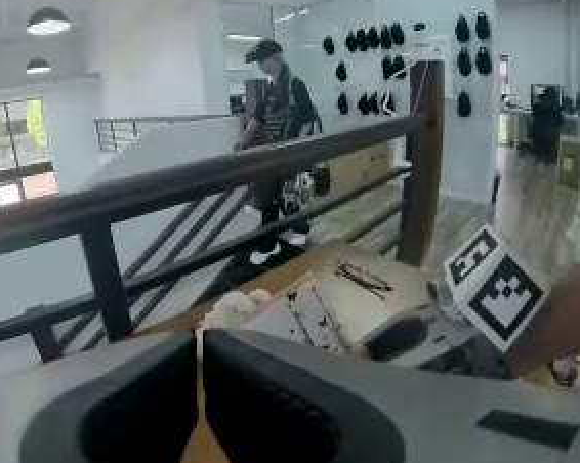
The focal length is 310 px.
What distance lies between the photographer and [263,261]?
2.569 m

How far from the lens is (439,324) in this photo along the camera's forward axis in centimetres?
29.4

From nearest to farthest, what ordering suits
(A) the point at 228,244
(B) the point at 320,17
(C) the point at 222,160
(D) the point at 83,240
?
1. (D) the point at 83,240
2. (C) the point at 222,160
3. (A) the point at 228,244
4. (B) the point at 320,17

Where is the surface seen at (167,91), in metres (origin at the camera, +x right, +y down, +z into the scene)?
(-1.556, -1.854, 3.552)

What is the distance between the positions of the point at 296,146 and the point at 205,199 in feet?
5.657

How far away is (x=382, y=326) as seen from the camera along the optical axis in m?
0.345

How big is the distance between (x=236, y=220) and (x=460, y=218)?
2083 mm

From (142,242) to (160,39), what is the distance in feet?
9.373

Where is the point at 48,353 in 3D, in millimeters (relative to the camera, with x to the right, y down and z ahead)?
(-1446, 851, 1530)

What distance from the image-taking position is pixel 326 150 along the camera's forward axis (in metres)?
0.913

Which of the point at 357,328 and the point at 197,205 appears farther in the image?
the point at 197,205

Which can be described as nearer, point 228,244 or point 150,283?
point 150,283

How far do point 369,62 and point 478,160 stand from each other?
65.25 inches

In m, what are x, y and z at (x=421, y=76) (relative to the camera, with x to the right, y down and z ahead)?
(0.709, -0.755, 1.491)

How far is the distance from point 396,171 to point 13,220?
4.608ft

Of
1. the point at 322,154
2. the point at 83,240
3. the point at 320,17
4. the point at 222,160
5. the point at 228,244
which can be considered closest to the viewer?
the point at 83,240

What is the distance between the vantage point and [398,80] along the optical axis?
3.392 meters

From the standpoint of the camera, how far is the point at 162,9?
2852mm

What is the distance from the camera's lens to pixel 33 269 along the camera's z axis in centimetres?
158.3

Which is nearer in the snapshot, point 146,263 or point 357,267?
point 357,267

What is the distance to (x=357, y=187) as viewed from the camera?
1179 millimetres

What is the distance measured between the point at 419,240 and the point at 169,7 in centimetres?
339.6

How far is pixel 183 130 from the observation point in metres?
2.140
